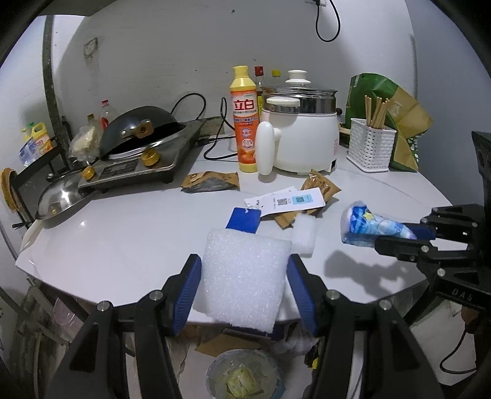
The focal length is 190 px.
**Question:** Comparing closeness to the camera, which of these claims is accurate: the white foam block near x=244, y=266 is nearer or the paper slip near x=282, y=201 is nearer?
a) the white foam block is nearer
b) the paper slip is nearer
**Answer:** a

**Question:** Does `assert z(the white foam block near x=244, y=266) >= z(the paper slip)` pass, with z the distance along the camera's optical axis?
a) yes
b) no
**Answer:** b

